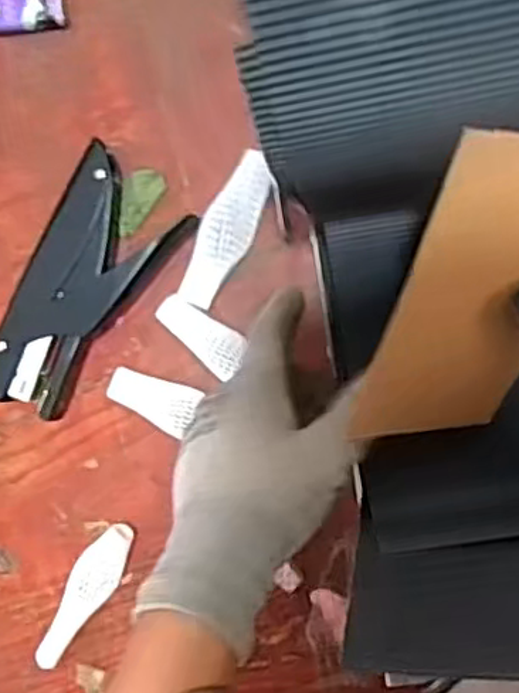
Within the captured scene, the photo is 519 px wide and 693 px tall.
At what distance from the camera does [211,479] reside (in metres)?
0.37

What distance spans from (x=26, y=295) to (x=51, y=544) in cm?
14.7

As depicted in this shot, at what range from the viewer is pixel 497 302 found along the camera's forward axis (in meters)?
0.32

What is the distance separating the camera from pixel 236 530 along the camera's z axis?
13.47 inches

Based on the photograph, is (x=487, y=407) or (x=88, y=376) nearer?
(x=487, y=407)

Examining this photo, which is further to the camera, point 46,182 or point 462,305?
point 46,182

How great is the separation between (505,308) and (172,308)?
20.5 cm

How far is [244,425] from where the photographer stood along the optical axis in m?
0.37

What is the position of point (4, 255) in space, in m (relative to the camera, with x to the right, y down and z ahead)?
(-0.149, -0.053, 0.504)

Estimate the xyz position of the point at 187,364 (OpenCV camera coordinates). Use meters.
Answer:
(-0.040, 0.010, 0.477)

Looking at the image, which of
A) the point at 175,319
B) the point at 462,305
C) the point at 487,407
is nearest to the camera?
the point at 462,305

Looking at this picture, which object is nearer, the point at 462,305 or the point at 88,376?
the point at 462,305

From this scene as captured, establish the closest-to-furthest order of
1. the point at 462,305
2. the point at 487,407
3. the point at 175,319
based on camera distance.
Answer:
the point at 462,305
the point at 487,407
the point at 175,319

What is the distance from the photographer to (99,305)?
47.6 centimetres

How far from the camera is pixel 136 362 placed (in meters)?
0.49

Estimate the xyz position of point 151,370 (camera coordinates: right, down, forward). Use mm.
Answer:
(-62, 14, 485)

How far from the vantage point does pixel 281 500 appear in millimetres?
352

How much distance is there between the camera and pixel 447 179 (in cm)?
27.7

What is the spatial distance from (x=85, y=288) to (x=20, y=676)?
9.34 inches

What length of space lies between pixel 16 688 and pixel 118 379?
7.98 inches

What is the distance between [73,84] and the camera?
492 millimetres

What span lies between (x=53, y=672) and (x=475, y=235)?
1.219 ft

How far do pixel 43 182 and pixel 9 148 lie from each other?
0.03 meters
